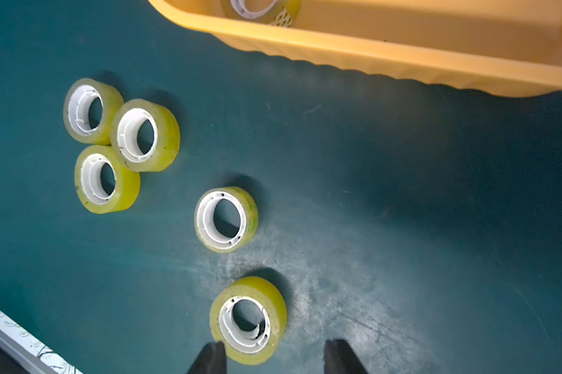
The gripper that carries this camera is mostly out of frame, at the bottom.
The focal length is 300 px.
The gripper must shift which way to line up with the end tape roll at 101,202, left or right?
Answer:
Left
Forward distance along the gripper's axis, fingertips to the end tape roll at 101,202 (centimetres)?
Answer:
~13.6 cm
